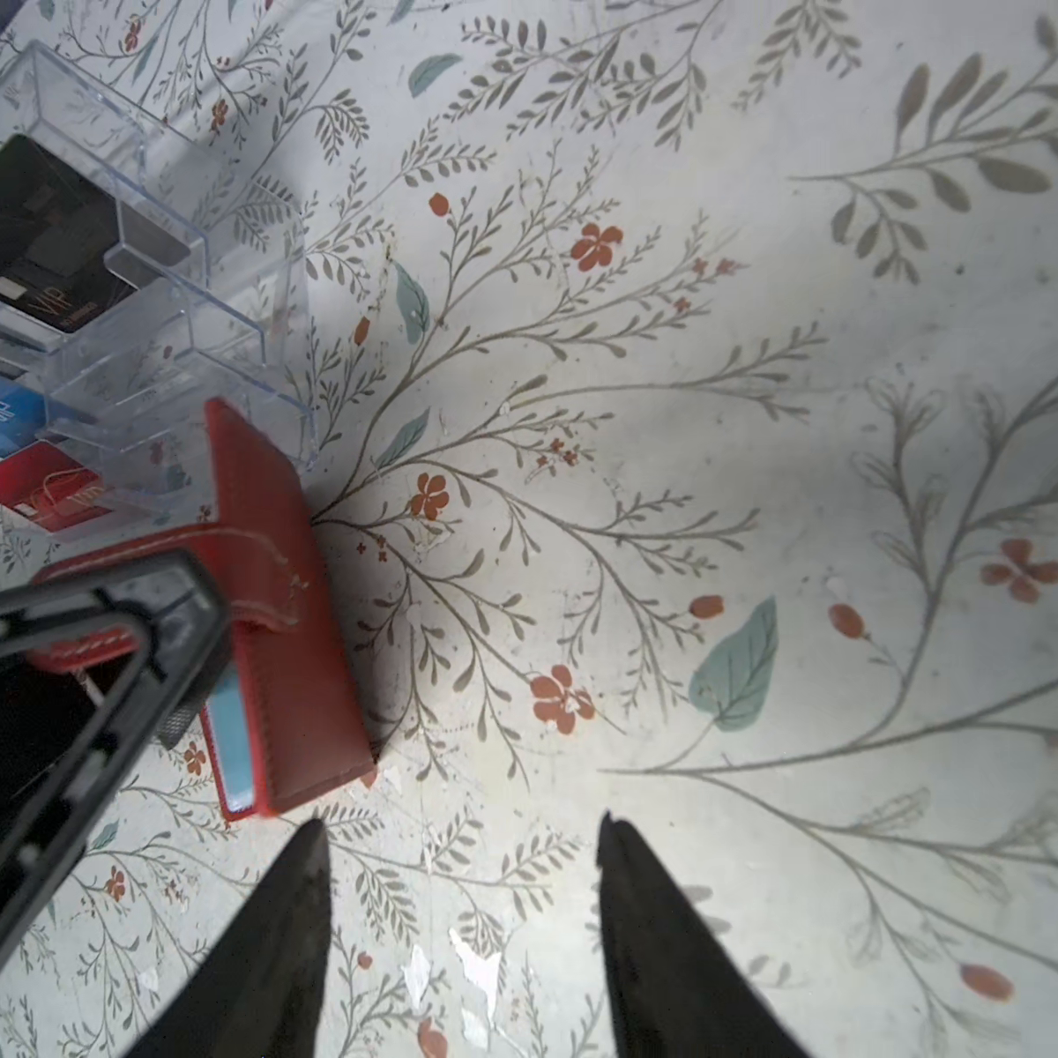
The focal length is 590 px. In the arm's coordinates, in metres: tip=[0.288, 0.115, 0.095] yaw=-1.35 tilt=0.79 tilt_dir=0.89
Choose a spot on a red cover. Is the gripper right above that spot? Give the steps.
Red cover: at (314, 703)
Spot straight below the gripper: (621, 742)
Gap right in the image: about -0.082 m
Gap up in the image: about 0.008 m
Image right, in the arm's axes = (cos(yaw), sin(yaw)) = (cos(-1.35), sin(-1.35)) = (0.219, -0.976)
Image up, in the arm's axes = (-sin(yaw), cos(yaw)) = (0.976, 0.219)
Move = gap right * image right + gap up * image up = -0.082 * (0.219, -0.976) + 0.008 * (0.976, 0.219) = (-0.010, 0.082) m
Target = tip + move = (0.288, 0.115) + (-0.010, 0.082) = (0.278, 0.197) m
Length of the move = sqrt((-0.010)^2 + 0.082^2) = 0.083 m
Lined up (within 0.02 m)? 0.083 >= 0.02, so no
